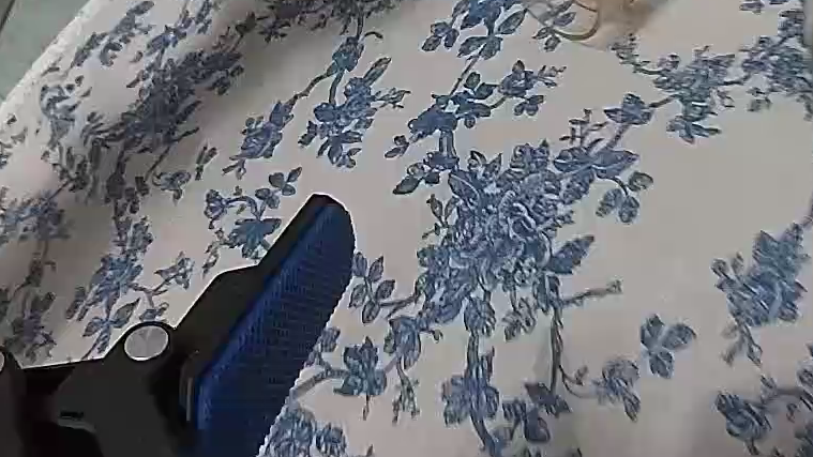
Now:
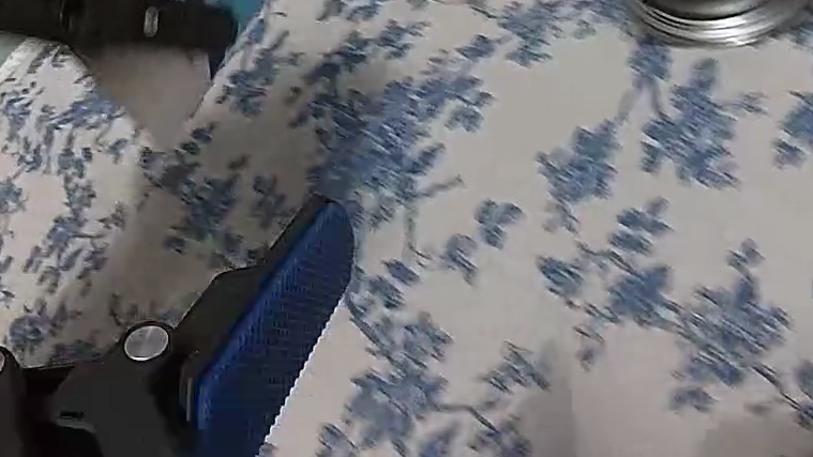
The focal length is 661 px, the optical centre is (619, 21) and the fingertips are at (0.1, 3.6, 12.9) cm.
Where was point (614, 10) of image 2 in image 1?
[793, 77]
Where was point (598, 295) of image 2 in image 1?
[787, 443]
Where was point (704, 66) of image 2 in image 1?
out of view
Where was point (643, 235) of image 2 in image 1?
out of view
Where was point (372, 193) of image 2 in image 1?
[505, 292]
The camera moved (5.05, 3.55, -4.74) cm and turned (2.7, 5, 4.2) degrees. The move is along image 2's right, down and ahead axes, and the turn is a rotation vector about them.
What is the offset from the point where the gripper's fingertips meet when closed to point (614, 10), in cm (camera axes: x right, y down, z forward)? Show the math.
Match in image 1: (793, 77)
Lens distortion: small
Without the rotation = (793, 77) rotated by (-2.7, -5, -4.2) degrees = (738, 96)
Shift in x = 738 - 614 = 124 px
Pixels from centre = 738 - 619 = 119 px
Depth = (focal length * move right - pixels from centre * move ahead) / shift = (661 * 5.05 - 119 * (-4.74)) / 124 = (3338.05 - (-564.06)) / 124 = 3902.11 / 124 = 31.5 cm
Right of the camera = (x - centre x) * depth / focal length = (614 - 619) * 31.5 / 661 = -0.2 cm
Down from the camera = (y - centre y) * depth / focal length = (10 - 21) * 31.5 / 661 = -0.5 cm
Offset = (right, down, depth) - fingertips = (-0.2, -0.5, 31.5) - (0.1, 3.6, 12.9) = (-0.3, -4.1, 18.6) cm
Would closing now pinch that exact spot? no
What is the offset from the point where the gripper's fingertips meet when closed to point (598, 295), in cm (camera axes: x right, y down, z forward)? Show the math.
Match in image 1: (787, 443)
Lens distortion: too large to triangulate
Depth ~ 20.4 cm
Right of the camera ~ -0.7 cm
Down from the camera ~ 9.0 cm
Offset = (right, down, depth) - fingertips = (-0.7, 9.0, 20.4) - (0.1, 3.6, 12.9) = (-0.8, 5.4, 7.5) cm
Would closing now pinch that exact spot? no
